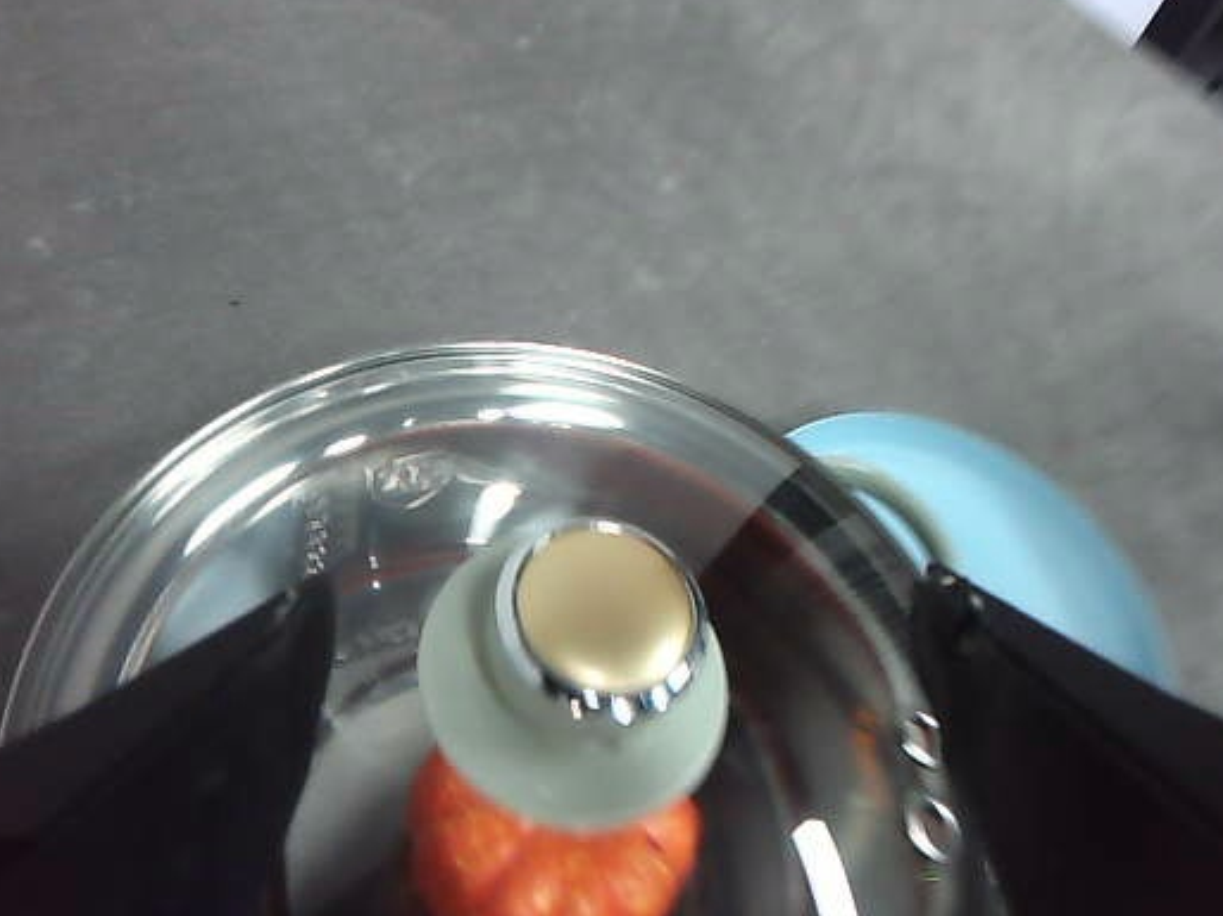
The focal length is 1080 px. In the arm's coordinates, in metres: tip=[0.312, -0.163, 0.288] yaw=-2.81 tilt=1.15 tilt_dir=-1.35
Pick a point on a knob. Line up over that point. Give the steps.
Knob: at (579, 674)
Where the gripper would land: below the image
Error right in the image ~ 0.010 m
Error up in the image ~ 0.038 m
Image right, in the arm's axes = (cos(yaw), sin(yaw)) = (cos(-2.81), sin(-2.81)) = (-0.946, -0.326)
Image up, in the arm's axes = (-sin(yaw), cos(yaw)) = (0.326, -0.946)
Move = error right * image right + error up * image up = 0.010 * (-0.946, -0.326) + 0.038 * (0.326, -0.946) = (0.003, -0.039) m
Goal = tip + move = (0.312, -0.163) + (0.003, -0.039) = (0.315, -0.202) m
Distance to move = sqrt(0.003**2 + (-0.039)**2) = 0.039 m
Lined up before moving (within 0.02 m)? 0.039 >= 0.02, so no
